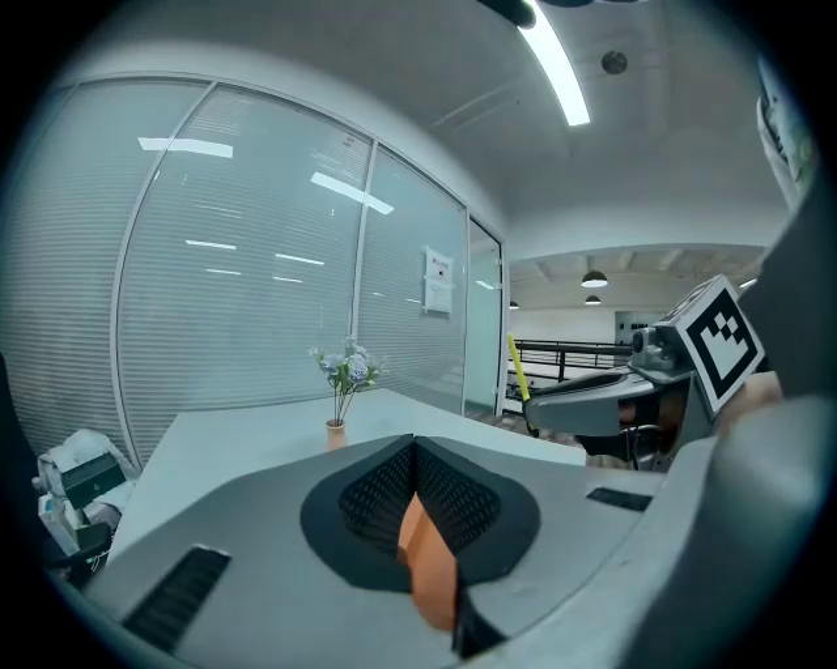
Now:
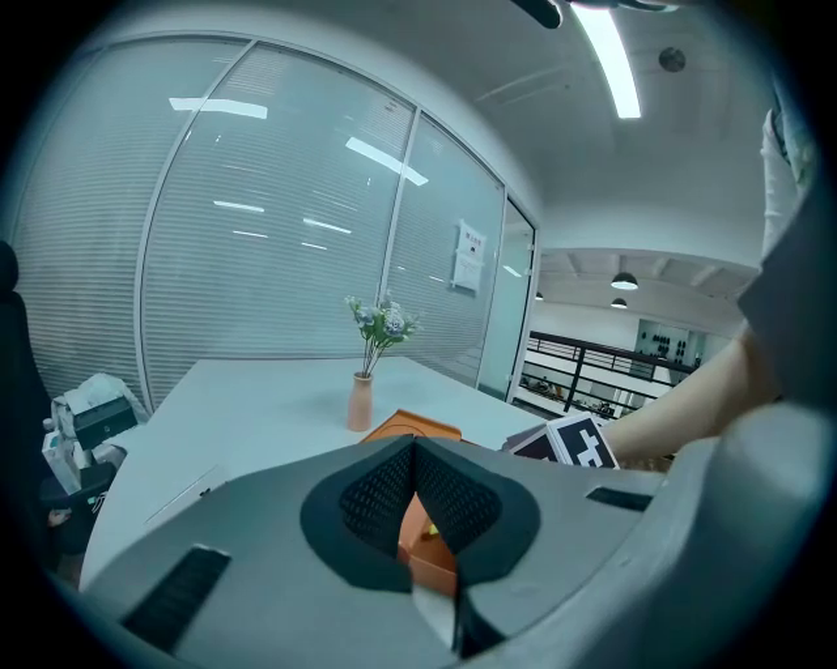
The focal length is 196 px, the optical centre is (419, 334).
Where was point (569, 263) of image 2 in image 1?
[539, 270]
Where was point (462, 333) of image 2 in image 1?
[440, 356]
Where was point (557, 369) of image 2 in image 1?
[541, 375]
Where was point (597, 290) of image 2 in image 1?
[569, 291]
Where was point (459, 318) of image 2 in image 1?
[436, 341]
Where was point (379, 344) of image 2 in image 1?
[348, 390]
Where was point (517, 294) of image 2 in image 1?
[491, 308]
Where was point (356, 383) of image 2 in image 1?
[329, 432]
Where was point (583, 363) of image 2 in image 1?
[566, 366]
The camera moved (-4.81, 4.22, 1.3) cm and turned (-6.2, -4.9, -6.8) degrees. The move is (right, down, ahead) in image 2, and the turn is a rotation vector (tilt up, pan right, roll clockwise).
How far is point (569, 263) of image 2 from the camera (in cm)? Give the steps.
Match in image 1: (539, 270)
Lens distortion: too large to triangulate
Depth ≈ 375.9 cm
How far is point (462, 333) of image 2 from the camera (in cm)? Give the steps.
Match in image 1: (440, 356)
Lens distortion: small
Without the rotation = (440, 356) rotated by (6.2, 4.9, 6.8) degrees = (455, 338)
Disparity in x = 455 − 462 = -7 px, too small to triangulate
Depth ≈ 152.2 cm
